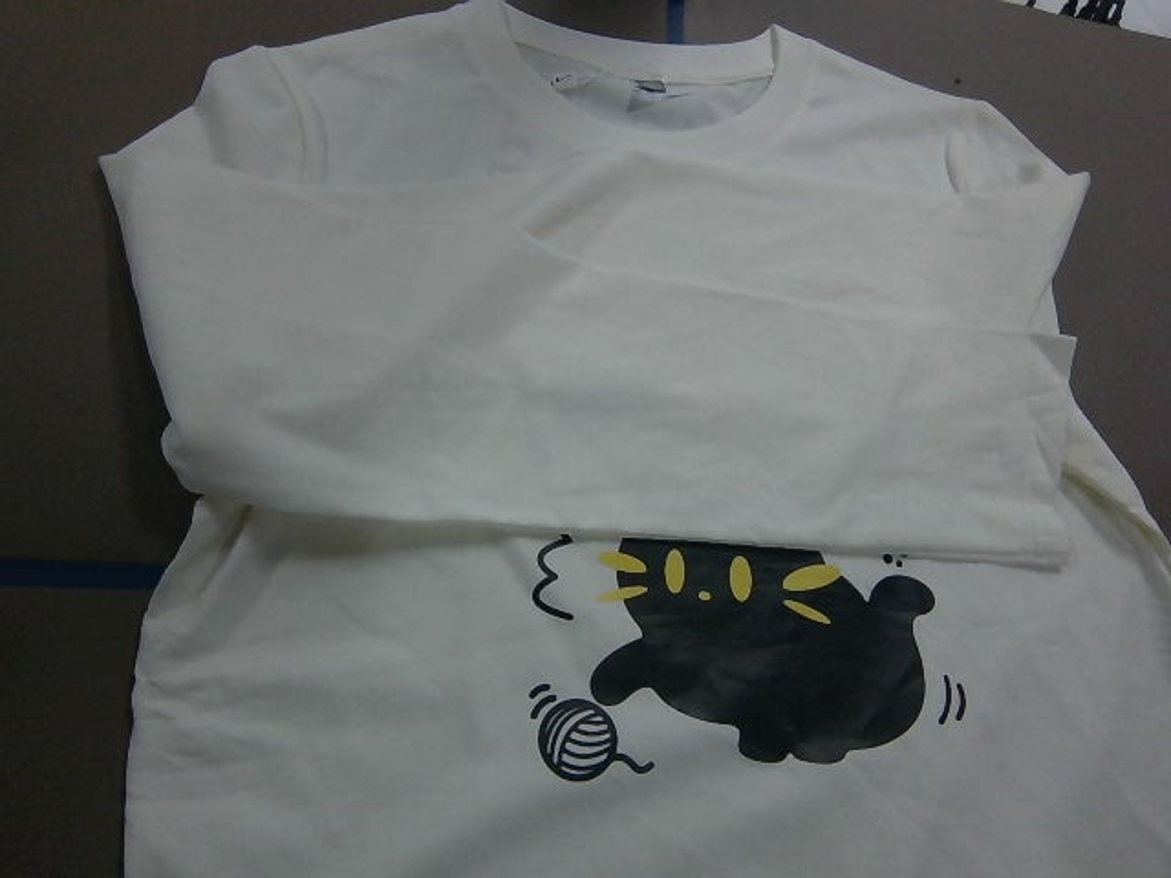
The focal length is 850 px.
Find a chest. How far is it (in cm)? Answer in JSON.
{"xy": [547, 364], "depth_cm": 39.1}
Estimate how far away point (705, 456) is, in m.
0.39
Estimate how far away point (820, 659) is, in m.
0.37
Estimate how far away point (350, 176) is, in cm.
40.2
